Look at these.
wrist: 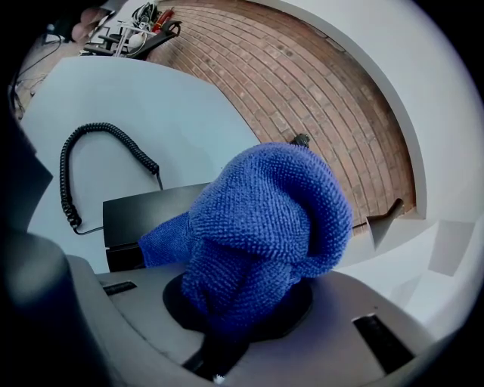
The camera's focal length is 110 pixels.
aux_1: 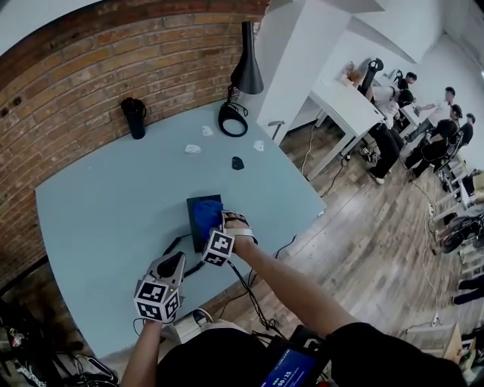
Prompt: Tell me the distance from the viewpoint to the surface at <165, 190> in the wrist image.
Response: 0.101m

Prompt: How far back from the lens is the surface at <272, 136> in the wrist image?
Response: 0.548m

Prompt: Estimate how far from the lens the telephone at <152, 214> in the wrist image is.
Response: 0.088m

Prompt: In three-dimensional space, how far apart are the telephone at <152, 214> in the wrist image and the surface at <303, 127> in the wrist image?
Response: 0.621m

